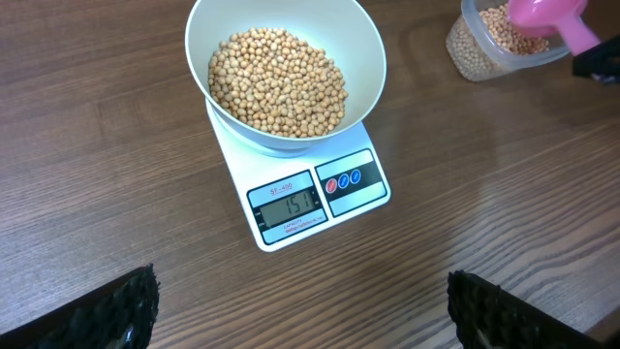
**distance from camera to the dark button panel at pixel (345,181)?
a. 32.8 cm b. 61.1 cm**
a

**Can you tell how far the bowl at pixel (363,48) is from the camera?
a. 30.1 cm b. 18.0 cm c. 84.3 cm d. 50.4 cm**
a

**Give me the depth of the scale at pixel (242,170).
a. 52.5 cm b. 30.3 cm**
b

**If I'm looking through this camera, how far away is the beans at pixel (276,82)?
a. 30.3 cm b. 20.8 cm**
a

